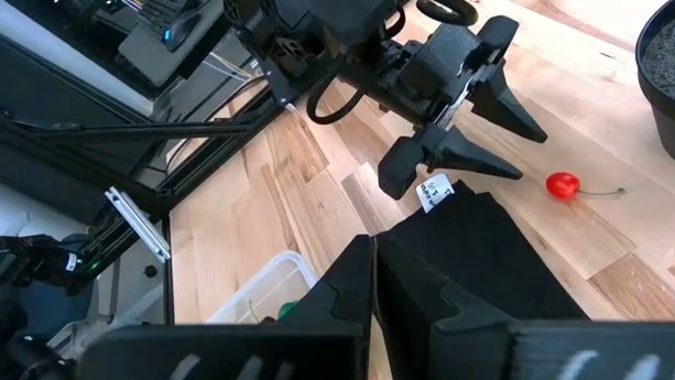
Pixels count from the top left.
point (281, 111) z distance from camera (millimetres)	625
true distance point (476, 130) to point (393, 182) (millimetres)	158
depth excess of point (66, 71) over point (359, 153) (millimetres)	2357
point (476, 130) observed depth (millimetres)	391
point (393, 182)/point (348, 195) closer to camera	point (393, 182)
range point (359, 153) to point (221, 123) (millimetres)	274
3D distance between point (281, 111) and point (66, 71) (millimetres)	3125
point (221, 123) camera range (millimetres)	611
